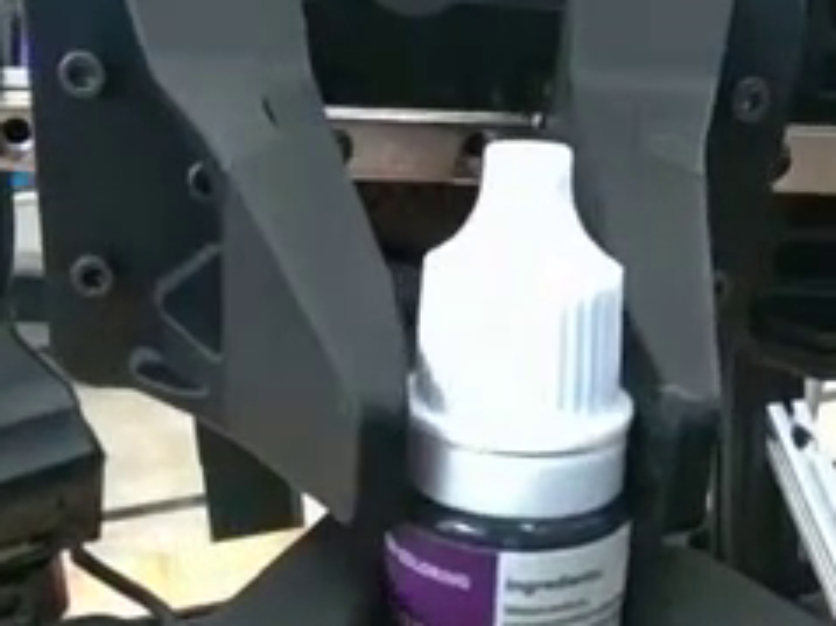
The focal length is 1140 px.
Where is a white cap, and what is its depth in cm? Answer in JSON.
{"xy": [522, 410], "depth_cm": 7.8}
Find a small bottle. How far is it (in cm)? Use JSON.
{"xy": [505, 550], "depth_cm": 8.0}
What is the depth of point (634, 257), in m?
0.097
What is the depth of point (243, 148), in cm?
10.6
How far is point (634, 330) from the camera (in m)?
0.088
